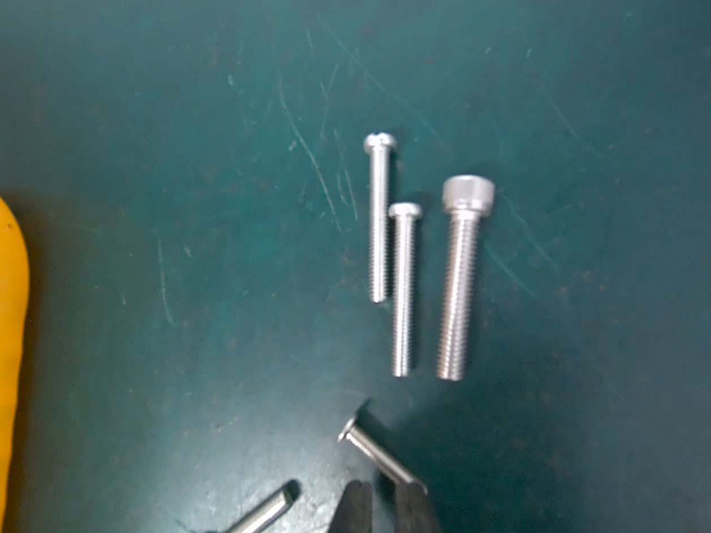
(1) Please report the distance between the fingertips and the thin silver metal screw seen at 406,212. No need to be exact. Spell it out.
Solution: seven centimetres
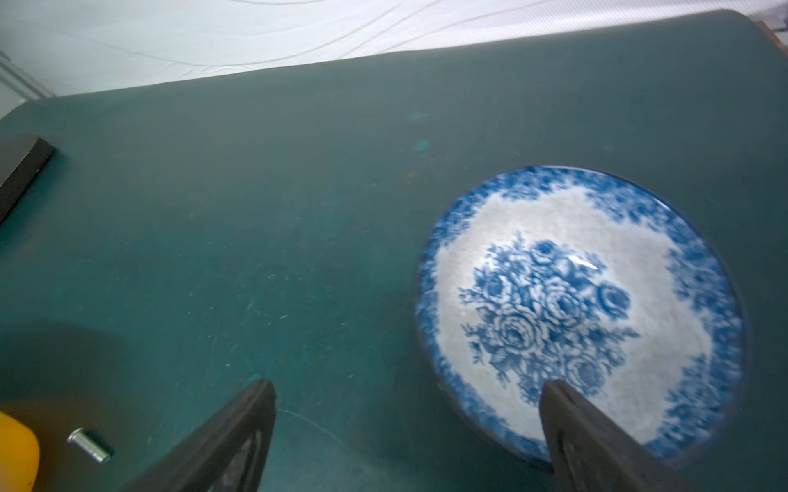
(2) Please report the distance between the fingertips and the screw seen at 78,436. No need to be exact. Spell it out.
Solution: twenty-four centimetres
